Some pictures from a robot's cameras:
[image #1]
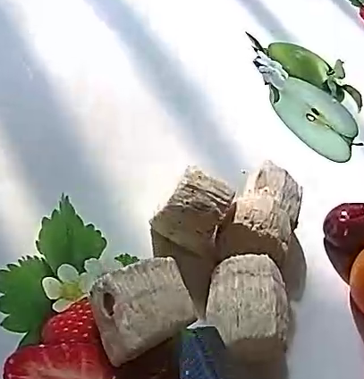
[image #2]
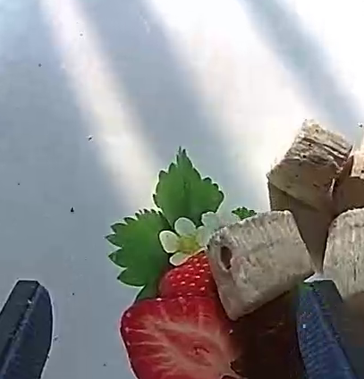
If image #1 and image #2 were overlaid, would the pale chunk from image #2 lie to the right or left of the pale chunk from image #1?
right
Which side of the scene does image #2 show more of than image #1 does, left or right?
left
